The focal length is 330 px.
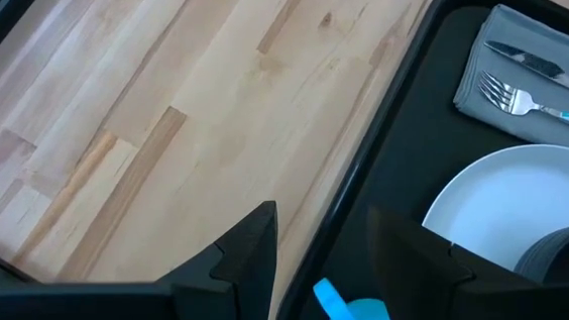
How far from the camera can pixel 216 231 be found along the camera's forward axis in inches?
12.42

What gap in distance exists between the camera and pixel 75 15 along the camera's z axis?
0.35 meters

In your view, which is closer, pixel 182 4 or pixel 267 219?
pixel 267 219

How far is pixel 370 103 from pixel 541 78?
18.6cm

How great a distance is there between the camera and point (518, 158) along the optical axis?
0.32m

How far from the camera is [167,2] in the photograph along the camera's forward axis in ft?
1.16

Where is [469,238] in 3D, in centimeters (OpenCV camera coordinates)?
(18.0, 7.7, 31.0)

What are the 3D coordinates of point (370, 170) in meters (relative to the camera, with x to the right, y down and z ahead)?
(0.087, 0.010, 0.327)

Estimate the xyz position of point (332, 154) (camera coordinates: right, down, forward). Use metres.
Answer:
(0.049, -0.005, 0.330)

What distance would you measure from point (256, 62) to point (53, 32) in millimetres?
214

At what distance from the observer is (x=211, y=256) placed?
69 mm

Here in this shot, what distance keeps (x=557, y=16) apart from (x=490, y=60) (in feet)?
0.30

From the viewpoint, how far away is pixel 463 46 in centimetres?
35.0

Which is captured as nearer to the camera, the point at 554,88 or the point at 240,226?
the point at 240,226

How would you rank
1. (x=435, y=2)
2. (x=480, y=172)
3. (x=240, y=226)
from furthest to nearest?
(x=435, y=2) > (x=480, y=172) > (x=240, y=226)

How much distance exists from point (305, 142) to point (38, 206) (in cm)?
26.4

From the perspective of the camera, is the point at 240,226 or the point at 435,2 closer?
the point at 240,226

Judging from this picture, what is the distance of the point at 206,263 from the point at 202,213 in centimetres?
26.2

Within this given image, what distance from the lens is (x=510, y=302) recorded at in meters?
0.04

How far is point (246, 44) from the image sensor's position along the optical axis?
34.7 centimetres

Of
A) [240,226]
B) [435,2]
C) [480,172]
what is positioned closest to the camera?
[240,226]

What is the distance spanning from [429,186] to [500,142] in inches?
3.62

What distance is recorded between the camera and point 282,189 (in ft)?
1.06
